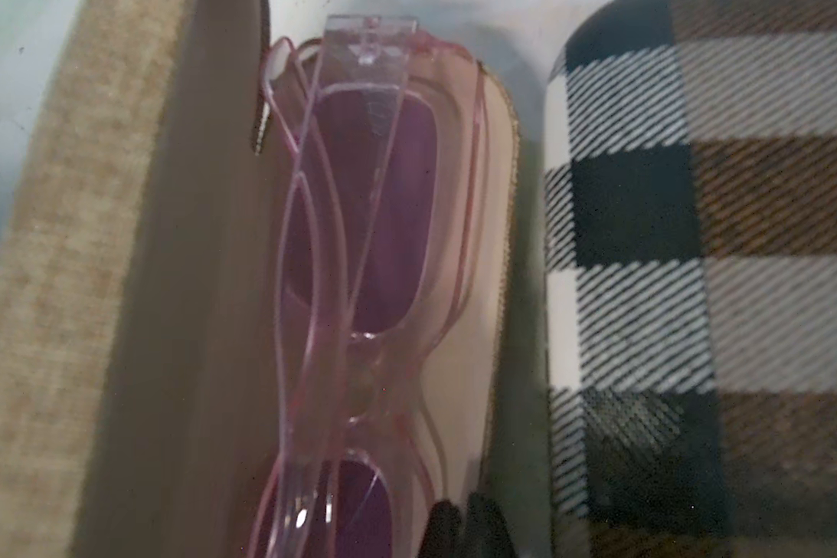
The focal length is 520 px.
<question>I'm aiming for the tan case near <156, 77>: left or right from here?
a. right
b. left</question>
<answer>b.</answer>
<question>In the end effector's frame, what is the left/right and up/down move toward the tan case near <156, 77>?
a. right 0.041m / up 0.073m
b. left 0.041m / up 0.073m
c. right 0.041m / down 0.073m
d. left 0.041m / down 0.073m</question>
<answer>b.</answer>
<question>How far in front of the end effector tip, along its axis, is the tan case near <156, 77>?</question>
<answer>0.007m</answer>
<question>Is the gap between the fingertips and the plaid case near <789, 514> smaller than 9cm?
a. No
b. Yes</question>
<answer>b.</answer>
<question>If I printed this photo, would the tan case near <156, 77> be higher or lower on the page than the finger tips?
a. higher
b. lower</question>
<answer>a.</answer>
